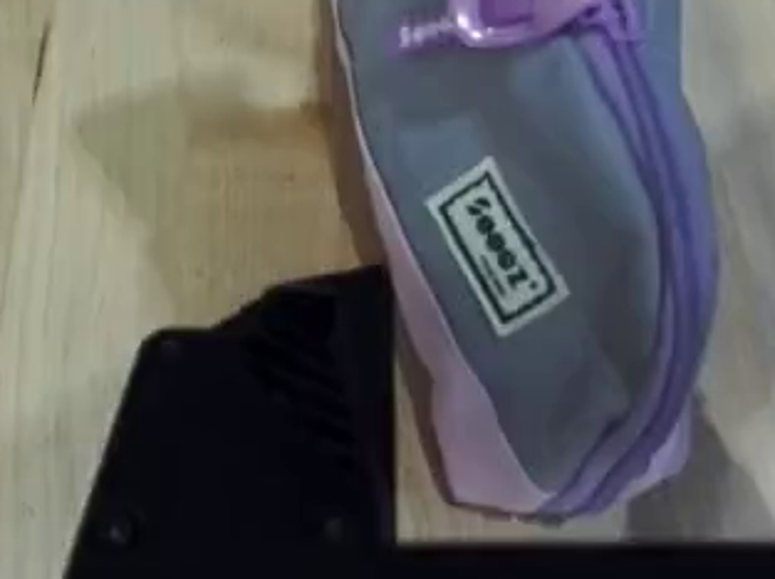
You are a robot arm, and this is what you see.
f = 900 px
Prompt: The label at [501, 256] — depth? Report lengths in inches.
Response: Close to 8.5 inches.

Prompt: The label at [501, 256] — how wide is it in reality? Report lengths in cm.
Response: Best guess: 2.0 centimetres.

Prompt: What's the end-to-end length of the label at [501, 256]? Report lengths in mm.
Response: 40 millimetres.

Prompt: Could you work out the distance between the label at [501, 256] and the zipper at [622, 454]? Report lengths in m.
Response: About 0.053 metres apart.

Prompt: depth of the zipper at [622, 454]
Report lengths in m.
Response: Close to 0.204 metres.

